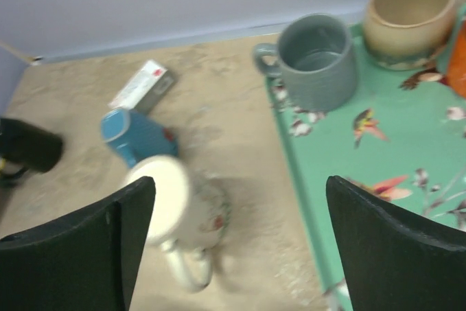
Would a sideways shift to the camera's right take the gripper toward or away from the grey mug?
toward
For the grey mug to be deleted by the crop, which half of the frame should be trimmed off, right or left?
right
